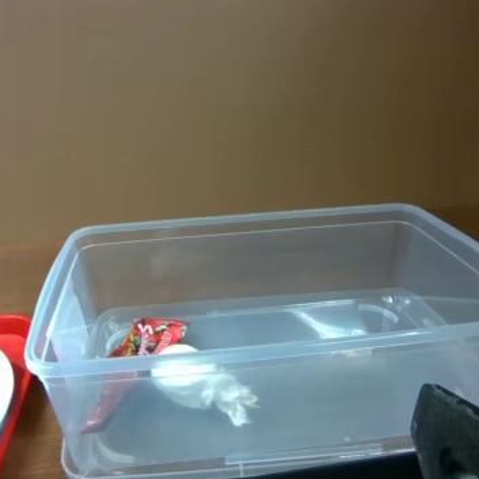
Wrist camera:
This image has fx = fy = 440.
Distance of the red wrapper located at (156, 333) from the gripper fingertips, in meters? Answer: 0.301
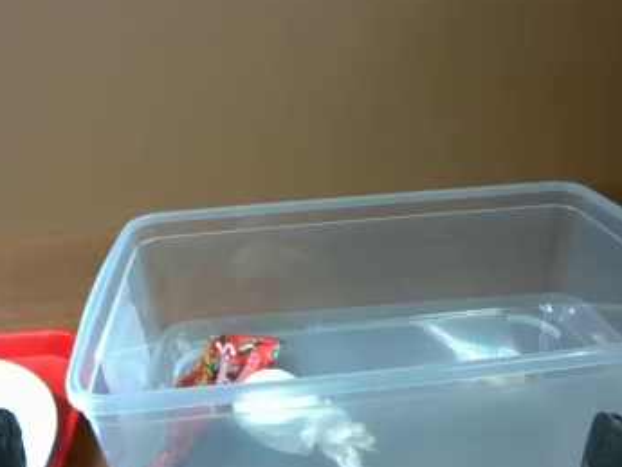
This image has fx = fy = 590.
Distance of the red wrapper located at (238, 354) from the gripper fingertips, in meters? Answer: 0.303
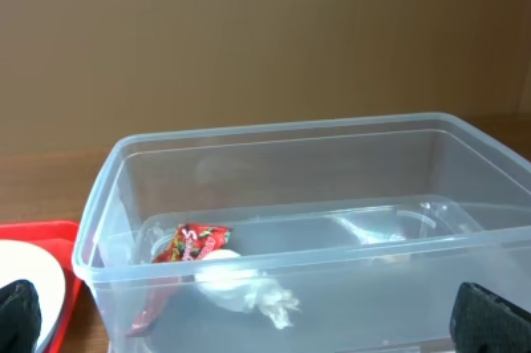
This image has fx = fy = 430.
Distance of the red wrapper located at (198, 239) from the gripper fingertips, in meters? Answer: 0.302
